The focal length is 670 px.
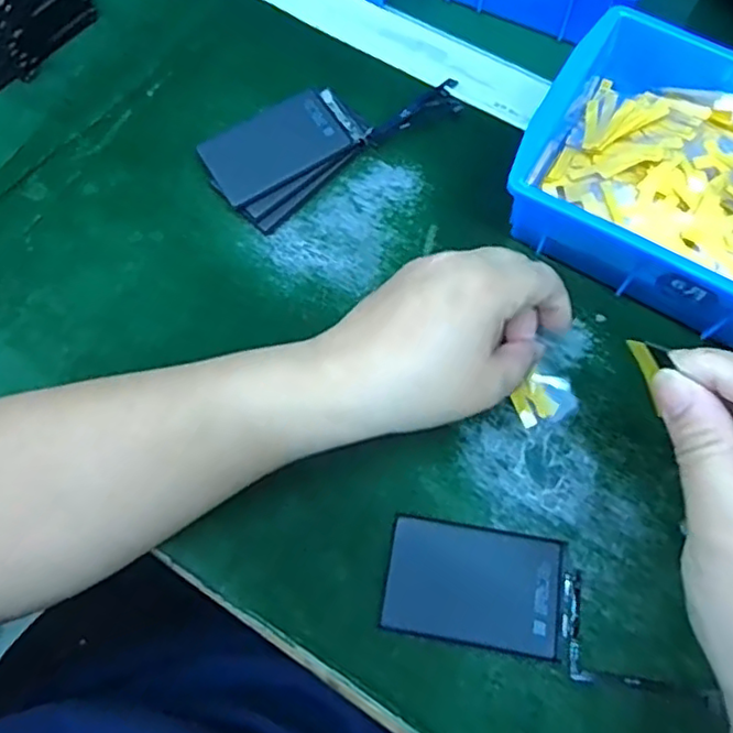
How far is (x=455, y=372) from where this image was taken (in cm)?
28.0

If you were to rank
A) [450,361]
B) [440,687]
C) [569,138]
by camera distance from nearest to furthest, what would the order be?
[450,361], [440,687], [569,138]

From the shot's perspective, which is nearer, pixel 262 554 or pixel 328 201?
pixel 262 554

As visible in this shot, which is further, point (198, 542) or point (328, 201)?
point (328, 201)

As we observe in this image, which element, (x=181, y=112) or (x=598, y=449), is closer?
(x=598, y=449)

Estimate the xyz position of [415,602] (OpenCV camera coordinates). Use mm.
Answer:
(23, 101, 319)

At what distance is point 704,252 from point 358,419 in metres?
0.198

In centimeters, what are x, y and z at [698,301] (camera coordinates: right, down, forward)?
(16.0, -3.3, 31.4)

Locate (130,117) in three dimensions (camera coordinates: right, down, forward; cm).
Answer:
(-14.3, -15.4, 39.4)

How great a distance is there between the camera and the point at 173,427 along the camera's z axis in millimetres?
271

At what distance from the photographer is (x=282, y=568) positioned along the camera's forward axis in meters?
0.327

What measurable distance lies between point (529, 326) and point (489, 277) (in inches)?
2.46

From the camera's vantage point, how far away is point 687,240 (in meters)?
0.329

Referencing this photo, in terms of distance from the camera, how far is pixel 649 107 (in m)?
0.347

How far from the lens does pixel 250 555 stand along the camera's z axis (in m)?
0.329

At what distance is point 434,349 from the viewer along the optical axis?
273mm

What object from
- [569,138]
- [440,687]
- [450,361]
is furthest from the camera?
[569,138]

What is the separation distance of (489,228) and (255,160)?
5.36 inches

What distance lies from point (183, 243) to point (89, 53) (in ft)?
0.513

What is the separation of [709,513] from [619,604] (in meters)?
0.127

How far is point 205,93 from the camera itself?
1.286 feet

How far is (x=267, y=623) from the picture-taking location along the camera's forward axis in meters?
0.324

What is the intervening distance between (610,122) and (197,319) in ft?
0.816
